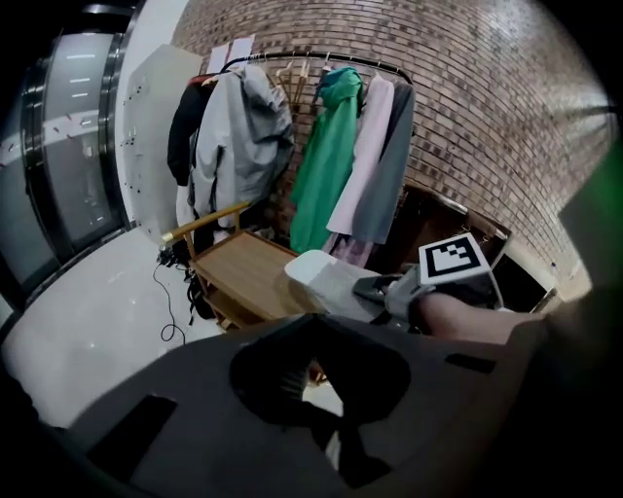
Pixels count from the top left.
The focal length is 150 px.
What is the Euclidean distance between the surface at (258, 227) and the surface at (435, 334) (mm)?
About 1123 mm
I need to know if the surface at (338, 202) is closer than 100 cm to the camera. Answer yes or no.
Yes
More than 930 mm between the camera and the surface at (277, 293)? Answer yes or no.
No
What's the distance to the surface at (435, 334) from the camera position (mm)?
About 99 mm
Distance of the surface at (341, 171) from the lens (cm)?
About 42.2 cm
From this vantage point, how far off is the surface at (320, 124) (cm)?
About 59.2 cm
